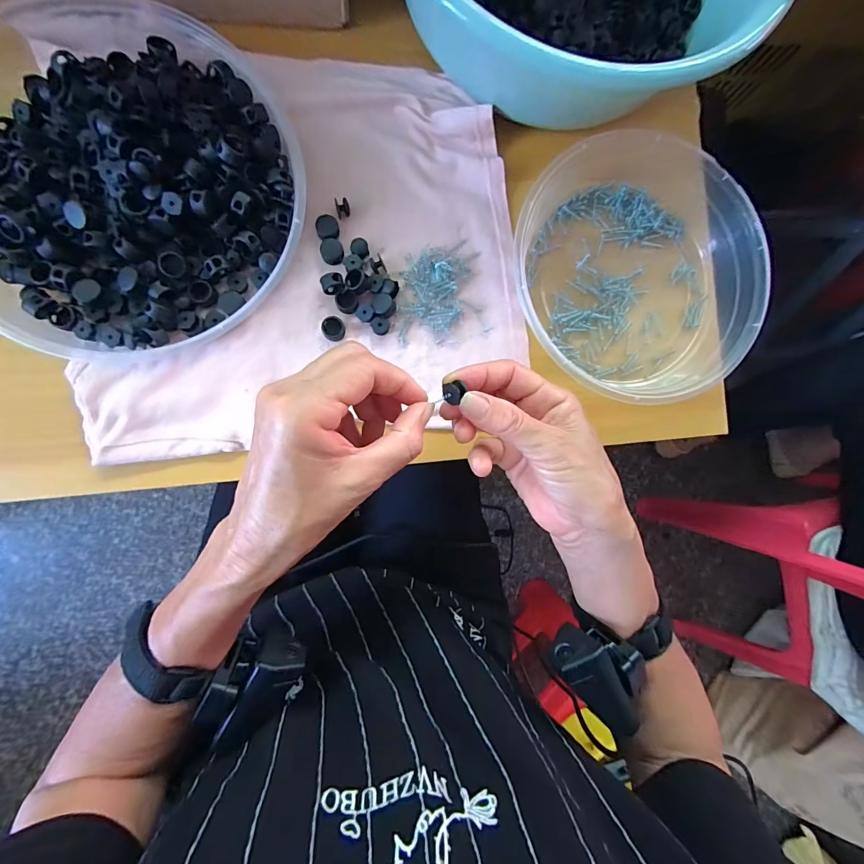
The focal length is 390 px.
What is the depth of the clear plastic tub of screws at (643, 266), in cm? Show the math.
Endpoints: (638, 128), (638, 404)
Actual size ≈ 22.1 cm
Size in pixels = 404 - 128 = 276 px
Distance = focal length × actual size / size in pixels = 390 × 22.1 / 276 = 31.2 cm
